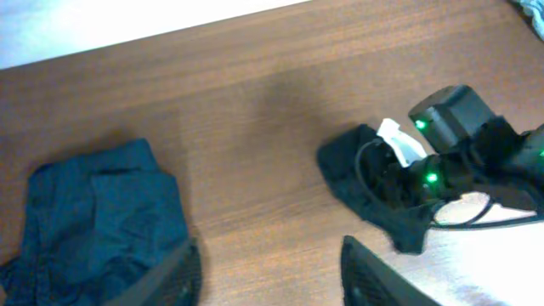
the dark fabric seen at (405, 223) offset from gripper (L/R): 8.5 inches to the right
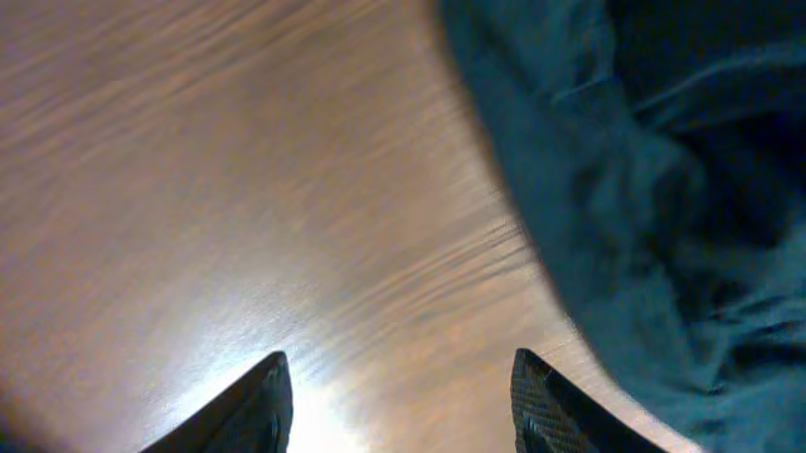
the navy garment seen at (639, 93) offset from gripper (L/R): 4.9 inches to the right
